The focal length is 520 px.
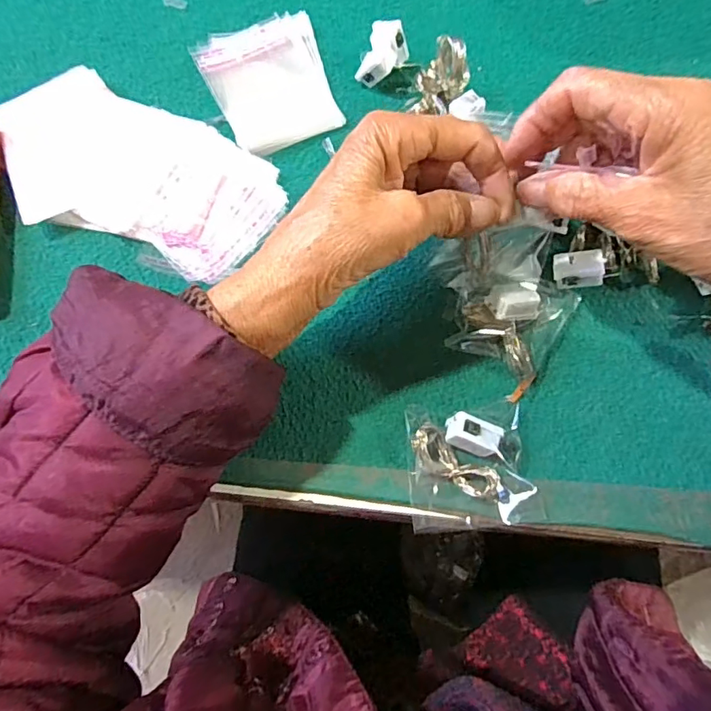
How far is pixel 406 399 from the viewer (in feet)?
0.961

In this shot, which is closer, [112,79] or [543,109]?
[543,109]

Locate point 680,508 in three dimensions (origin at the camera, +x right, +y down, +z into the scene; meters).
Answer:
(0.175, 0.082, 0.277)

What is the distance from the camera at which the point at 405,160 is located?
0.227m

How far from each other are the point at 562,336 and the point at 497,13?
24.6 centimetres

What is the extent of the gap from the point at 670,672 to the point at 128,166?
15.03 inches

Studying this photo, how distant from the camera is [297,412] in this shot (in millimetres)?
291

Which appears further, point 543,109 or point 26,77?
point 26,77

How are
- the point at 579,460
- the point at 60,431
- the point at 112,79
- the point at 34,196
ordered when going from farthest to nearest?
1. the point at 112,79
2. the point at 34,196
3. the point at 579,460
4. the point at 60,431

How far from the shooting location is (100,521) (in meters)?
0.216

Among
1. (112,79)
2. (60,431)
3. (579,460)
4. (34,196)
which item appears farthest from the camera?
(112,79)

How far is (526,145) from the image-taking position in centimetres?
24.1

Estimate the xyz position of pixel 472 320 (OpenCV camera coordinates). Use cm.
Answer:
(6.7, -2.0, 29.3)

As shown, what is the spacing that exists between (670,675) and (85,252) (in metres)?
0.364

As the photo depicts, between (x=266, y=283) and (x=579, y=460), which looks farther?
(x=579, y=460)

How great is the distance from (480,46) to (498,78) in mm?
31

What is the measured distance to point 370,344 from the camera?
0.303 metres

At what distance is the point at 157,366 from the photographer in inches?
8.24

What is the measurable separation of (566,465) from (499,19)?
12.39 inches

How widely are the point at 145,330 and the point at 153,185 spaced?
150 mm

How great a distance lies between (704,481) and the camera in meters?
0.281

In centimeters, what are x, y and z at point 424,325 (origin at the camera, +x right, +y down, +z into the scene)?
(4.1, -1.8, 30.5)

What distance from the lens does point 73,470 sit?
21.1cm
